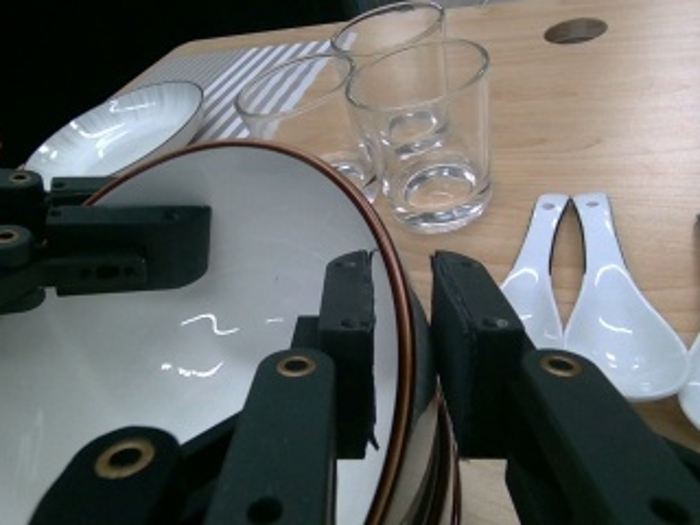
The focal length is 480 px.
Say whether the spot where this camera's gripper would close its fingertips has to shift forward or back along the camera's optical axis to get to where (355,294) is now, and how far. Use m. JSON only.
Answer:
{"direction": "back", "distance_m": 0.029}

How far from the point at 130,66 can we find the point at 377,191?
1.15 m

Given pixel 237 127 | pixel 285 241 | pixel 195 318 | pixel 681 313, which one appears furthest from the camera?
pixel 237 127

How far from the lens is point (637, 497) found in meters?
0.05

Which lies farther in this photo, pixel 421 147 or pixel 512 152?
pixel 512 152

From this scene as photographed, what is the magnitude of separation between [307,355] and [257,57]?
0.58m

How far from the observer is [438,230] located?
0.28 metres

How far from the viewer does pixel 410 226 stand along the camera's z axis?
11.04 inches

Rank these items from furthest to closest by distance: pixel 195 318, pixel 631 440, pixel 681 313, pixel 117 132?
pixel 117 132
pixel 681 313
pixel 195 318
pixel 631 440

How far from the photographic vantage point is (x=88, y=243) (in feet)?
0.34

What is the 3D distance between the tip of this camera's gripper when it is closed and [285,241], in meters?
0.05

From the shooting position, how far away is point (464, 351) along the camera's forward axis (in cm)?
7.4

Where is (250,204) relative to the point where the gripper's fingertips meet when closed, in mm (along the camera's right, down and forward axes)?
(-40, -23, 27)

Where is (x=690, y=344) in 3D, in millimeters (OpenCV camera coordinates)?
(140, 34, 191)

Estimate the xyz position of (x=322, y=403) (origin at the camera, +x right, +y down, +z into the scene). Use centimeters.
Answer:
(-0.3, 1.8, 6.0)

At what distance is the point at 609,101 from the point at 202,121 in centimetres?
33.6

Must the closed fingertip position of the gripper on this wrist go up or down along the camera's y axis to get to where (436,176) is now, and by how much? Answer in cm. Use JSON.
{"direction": "up", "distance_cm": 5.1}

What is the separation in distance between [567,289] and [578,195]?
62 millimetres

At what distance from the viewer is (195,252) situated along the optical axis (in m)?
0.13

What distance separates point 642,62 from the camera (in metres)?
0.34

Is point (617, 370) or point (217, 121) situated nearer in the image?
point (617, 370)

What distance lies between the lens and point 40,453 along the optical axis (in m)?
0.14

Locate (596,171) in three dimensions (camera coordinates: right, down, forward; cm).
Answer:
(14.5, -5.3, 27.5)

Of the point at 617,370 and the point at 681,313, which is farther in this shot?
the point at 681,313

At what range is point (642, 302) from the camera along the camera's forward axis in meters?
0.20

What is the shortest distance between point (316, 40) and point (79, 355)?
49.8cm

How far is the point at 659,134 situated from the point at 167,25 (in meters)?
1.37
